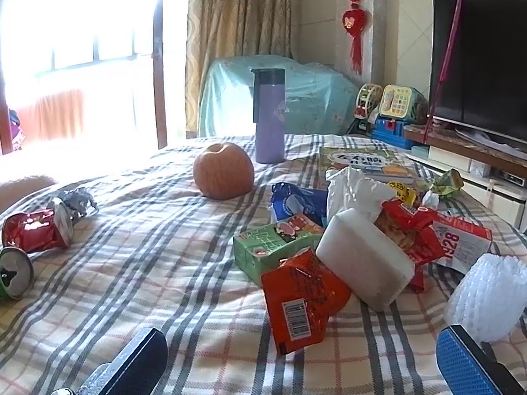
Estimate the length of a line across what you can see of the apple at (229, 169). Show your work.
Actual size: about 9.1 cm
Edges: (193, 177), (252, 165)
Size in the image = sqrt((252 - 193)^2 + (177 - 165)^2) = 60 px
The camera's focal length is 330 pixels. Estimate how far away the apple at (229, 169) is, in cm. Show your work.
Depth = focal length * actual size / size in the image = 330 * 9.1 / 60 = 50.0 cm
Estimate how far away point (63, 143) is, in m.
2.899
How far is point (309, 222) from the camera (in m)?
0.341
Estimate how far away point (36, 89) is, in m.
2.477
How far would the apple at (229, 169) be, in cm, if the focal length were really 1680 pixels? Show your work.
Depth = focal length * actual size / size in the image = 1680 * 9.1 / 60 = 254.8 cm
